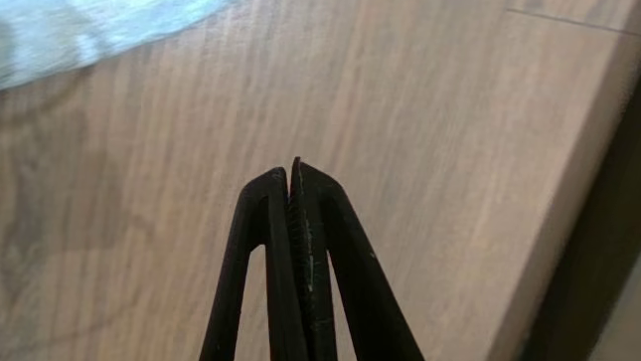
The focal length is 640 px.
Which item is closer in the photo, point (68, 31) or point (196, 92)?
point (68, 31)

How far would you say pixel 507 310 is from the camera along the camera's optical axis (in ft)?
1.678

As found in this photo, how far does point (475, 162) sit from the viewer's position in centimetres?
45.3

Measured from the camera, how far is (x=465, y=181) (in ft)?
1.494

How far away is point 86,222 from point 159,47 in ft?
0.342

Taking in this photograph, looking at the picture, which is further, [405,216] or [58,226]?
[405,216]

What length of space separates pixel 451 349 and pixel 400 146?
0.178 metres

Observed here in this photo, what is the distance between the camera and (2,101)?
300 mm

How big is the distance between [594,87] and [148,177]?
0.310 meters

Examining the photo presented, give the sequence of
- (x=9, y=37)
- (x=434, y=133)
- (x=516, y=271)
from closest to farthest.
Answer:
(x=9, y=37) < (x=434, y=133) < (x=516, y=271)

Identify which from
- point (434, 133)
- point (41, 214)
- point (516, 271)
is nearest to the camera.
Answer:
point (41, 214)

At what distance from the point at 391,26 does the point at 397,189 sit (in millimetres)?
106

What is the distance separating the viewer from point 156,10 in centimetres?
29.9

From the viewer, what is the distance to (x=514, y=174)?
47.0cm

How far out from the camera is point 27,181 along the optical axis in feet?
1.047

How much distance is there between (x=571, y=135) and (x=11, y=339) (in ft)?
1.296

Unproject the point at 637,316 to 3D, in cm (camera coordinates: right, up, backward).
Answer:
(20.6, -9.0, -44.5)

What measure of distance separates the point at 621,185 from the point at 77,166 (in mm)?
357

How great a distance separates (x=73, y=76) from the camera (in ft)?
1.024

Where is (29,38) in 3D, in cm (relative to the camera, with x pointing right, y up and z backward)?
(-13.0, 6.4, -27.3)

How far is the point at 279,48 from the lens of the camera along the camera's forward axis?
1.188 ft

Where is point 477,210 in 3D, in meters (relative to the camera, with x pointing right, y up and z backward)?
(0.107, -0.021, -0.467)
